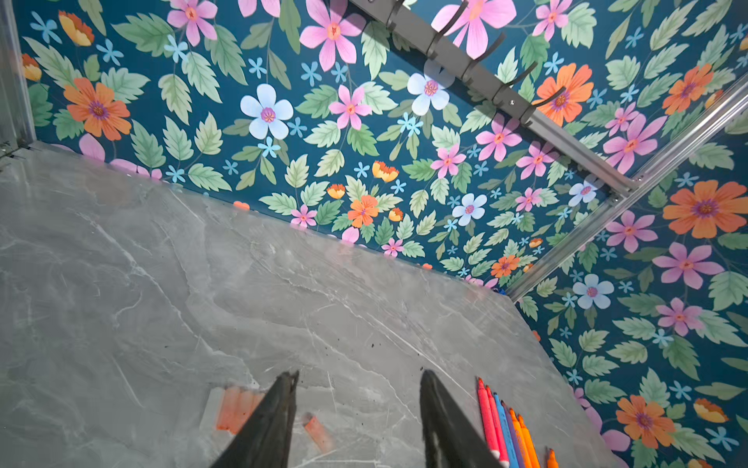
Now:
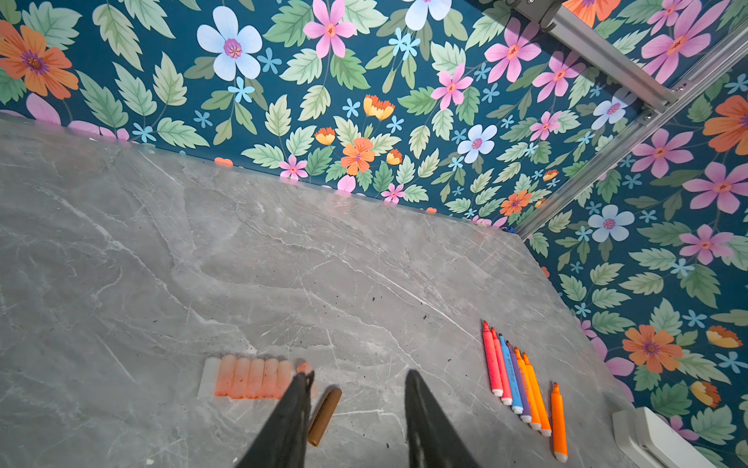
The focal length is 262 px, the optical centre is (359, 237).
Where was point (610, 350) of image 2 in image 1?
[605, 422]
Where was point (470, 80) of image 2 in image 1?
[463, 156]
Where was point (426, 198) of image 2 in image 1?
[422, 254]
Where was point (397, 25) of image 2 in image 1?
[405, 111]
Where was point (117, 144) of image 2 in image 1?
[150, 181]
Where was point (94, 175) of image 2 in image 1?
[127, 206]
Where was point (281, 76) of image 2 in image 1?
[304, 139]
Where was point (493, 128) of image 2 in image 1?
[484, 197]
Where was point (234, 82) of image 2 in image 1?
[264, 140]
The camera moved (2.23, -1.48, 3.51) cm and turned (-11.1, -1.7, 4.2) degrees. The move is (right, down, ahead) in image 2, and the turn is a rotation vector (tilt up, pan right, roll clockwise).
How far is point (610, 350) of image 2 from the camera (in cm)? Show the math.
In image 1: (605, 422)
Lens distortion: small, but non-square pixels can throw off triangulation
Depth by eye ~ 61.8 cm
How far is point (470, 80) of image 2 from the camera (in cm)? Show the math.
In image 1: (463, 156)
Lens distortion: small, but non-square pixels can throw off triangulation
Depth by eye ~ 48.7 cm
